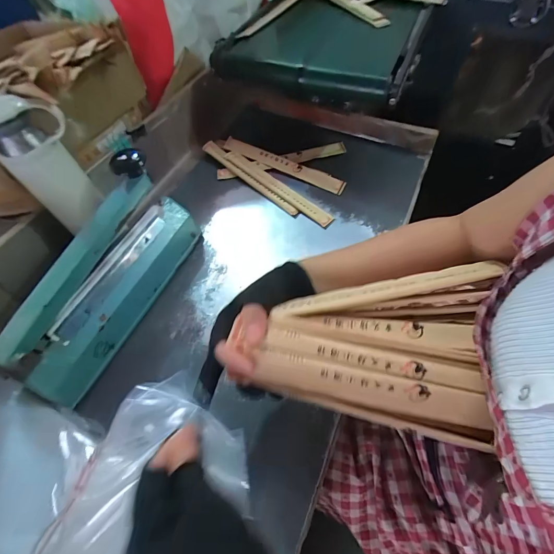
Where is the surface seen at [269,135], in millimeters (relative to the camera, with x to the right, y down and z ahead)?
(-17, -345, 751)

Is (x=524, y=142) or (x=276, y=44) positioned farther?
(x=524, y=142)

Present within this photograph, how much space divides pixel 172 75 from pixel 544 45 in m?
0.810

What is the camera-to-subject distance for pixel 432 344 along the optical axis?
11.41 inches

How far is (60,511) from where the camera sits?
32.7cm

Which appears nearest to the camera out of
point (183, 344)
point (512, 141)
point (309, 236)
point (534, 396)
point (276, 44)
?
point (534, 396)

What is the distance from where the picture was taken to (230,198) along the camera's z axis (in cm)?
59.1

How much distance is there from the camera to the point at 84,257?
382 millimetres

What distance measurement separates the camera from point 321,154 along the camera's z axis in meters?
0.621

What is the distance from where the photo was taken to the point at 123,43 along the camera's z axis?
445 mm

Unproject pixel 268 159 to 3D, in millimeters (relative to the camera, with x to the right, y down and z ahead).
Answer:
(-16, -237, 622)

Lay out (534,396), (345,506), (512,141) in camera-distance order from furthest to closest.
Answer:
(512,141) > (345,506) > (534,396)

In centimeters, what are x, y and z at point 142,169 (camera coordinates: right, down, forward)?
(-17.5, -14.1, 41.4)

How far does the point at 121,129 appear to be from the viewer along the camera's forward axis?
53.5cm

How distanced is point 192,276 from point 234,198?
0.177 m

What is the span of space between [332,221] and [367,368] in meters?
0.328

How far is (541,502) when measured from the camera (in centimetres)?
18.2

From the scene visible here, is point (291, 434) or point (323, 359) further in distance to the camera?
point (291, 434)

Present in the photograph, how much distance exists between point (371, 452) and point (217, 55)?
0.668 metres

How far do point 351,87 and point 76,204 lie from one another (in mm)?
457

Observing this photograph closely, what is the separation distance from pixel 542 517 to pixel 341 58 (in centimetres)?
79.7

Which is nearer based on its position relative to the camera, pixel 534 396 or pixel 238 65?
pixel 534 396

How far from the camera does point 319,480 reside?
0.370 m
